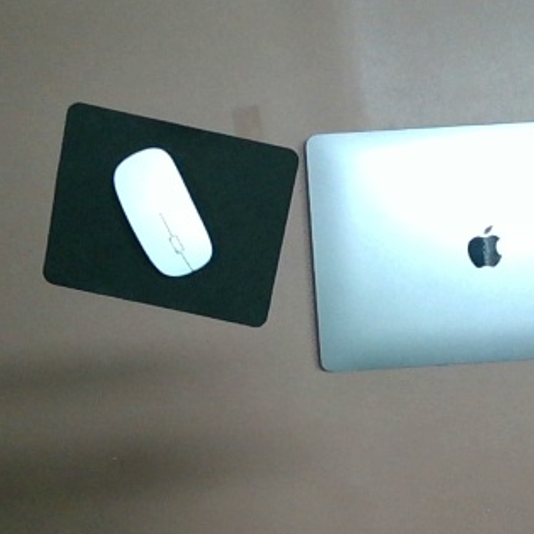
Which way should I slide the picture under the crop box to centre the silver-grey laptop, right or left?
(1) right
(2) left
(2) left
Suppose a life-size photo of the silver-grey laptop is scaled to the real-world size of the white mouse. Does it get enlarged?
(1) no
(2) yes
(1) no
Bucketing x into two bins where bin 0 is the left half, which does the silver-grey laptop fall in, column 1 or column 0?
(1) column 0
(2) column 1
(2) column 1
Would placing the white mouse require more free space than placing the silver-grey laptop?
(1) no
(2) yes
(1) no
If the white mouse slid sideways at a constant speed, which way, left or right, would get it out of the photo later?
(1) left
(2) right
(2) right
